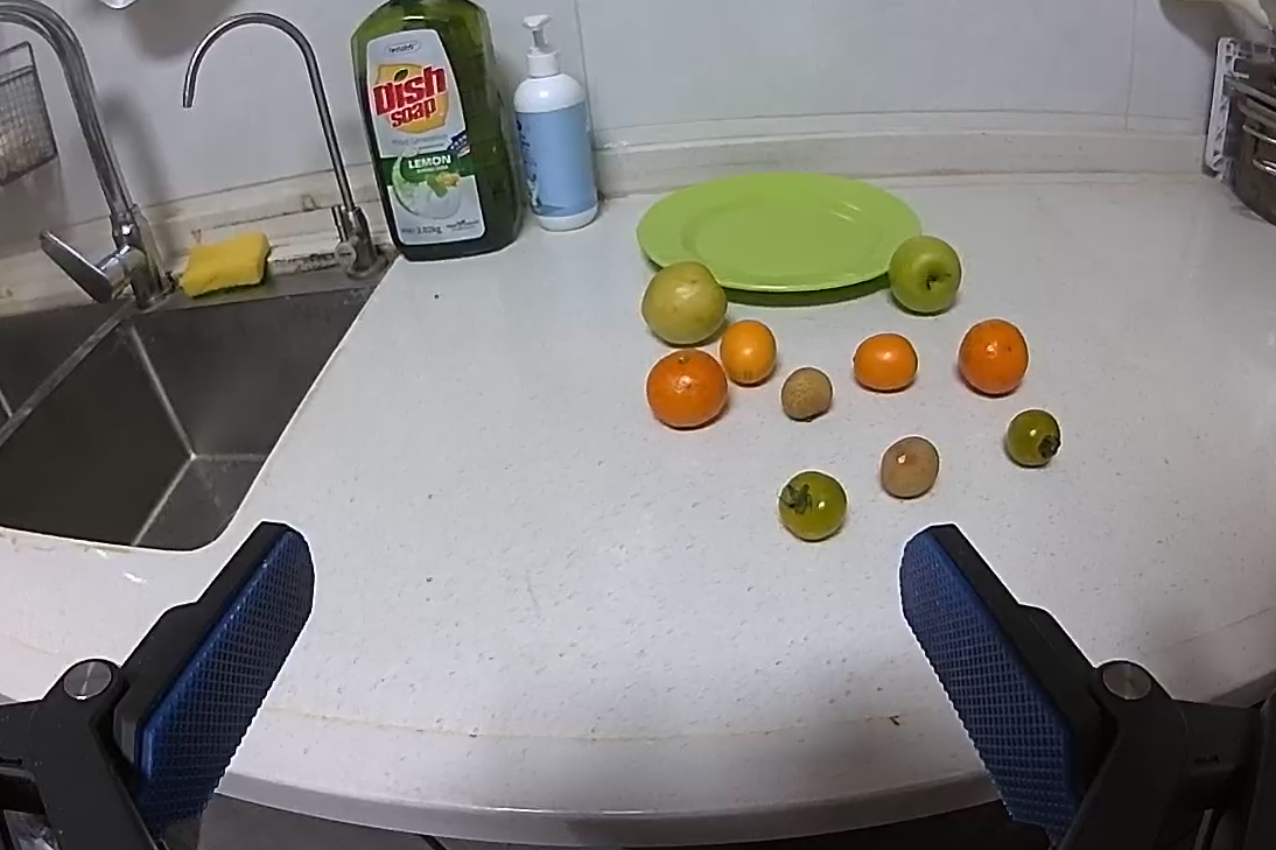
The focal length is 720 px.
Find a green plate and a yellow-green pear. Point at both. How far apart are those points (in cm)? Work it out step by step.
Green plate: pixel (779, 231), depth ≈ 56.1 cm
Yellow-green pear: pixel (682, 304), depth ≈ 42.0 cm
Difference in the image plane ≈ 11.4 cm
Depth difference = 56.1 - 42.0 = 14.1 cm
Total distance = √(difference in the image plane² + depth difference²) = √(11.4² + 14.1²) = 18.1 cm
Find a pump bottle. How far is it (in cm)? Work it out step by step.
Pixel: (554, 141)
Opposite edges: (517, 127), (589, 116)
Size in the image = √((589 - 517)² + (127 - 116)²) = 73 px
Real size ≈ 6.2 cm
Distance from the camera = focal length · real size / size in the image = 720 · 6.2 / 73 = 61.2 cm
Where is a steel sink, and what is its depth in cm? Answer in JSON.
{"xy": [68, 404], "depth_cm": 55.5}
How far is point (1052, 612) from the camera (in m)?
0.23
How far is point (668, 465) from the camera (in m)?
0.35
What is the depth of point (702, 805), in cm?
19.8
